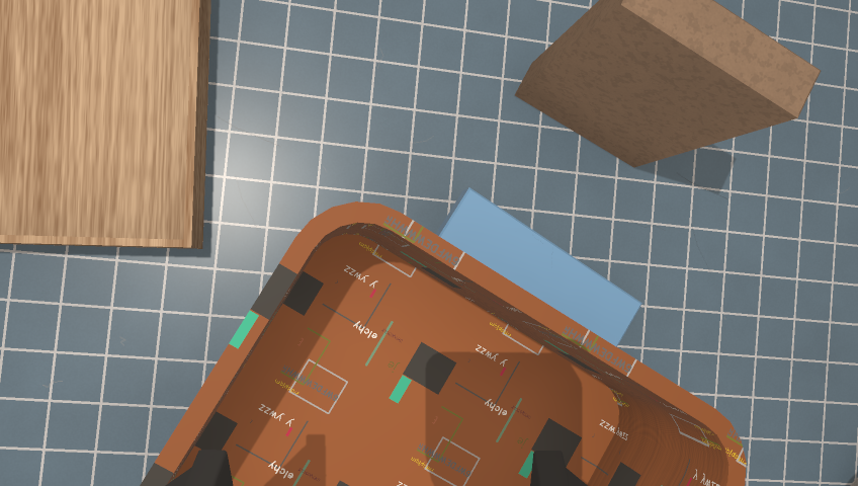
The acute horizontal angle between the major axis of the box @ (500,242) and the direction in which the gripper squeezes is 32 degrees.
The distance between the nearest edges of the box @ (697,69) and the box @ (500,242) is 1.8 inches.
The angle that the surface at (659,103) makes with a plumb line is 0 degrees.
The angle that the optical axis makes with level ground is 80 degrees.
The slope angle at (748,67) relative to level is 0 degrees.
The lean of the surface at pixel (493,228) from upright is 90 degrees.
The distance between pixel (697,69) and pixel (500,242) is 3.9 inches.
